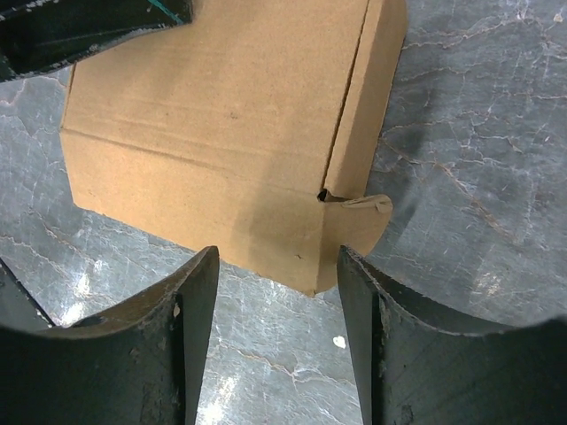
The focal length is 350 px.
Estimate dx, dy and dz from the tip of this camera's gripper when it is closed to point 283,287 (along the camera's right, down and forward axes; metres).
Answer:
(0.003, 0.025, 0.051)

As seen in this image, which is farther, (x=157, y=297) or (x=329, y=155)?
(x=329, y=155)

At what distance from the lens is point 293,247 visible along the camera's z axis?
0.149 meters

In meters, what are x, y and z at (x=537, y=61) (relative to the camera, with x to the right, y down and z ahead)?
(0.111, -0.066, 0.149)

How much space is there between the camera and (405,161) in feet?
0.565

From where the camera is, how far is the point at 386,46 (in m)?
0.144

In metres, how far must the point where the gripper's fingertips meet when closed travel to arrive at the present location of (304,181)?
0.034

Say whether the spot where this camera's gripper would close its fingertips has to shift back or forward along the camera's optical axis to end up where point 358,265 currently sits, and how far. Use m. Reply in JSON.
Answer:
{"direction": "back", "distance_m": 0.031}

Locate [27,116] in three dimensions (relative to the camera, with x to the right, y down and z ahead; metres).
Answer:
(-0.237, -0.090, 0.320)

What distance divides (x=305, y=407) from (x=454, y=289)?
0.343 ft

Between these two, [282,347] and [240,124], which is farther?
[282,347]

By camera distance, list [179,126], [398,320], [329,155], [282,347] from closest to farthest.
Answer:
[398,320] < [329,155] < [179,126] < [282,347]

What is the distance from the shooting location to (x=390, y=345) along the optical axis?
0.259ft

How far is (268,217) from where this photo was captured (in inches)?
5.90

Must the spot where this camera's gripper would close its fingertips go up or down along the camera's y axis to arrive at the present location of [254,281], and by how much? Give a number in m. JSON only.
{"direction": "down", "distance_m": 0.023}

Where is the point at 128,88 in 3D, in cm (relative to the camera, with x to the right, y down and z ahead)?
(-8.1, -6.6, 18.3)

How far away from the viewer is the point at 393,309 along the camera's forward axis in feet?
0.267

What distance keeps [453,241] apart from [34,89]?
1.208ft

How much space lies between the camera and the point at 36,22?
0.441 ft

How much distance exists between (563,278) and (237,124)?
15.3 cm

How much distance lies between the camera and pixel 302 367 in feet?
0.636

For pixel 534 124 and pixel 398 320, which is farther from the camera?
pixel 534 124

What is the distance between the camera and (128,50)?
184mm

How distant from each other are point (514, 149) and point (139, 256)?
0.237 meters

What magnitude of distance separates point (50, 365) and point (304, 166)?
0.355ft

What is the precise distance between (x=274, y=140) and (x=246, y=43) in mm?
47

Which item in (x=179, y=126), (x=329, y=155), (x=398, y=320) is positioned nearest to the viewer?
(x=398, y=320)
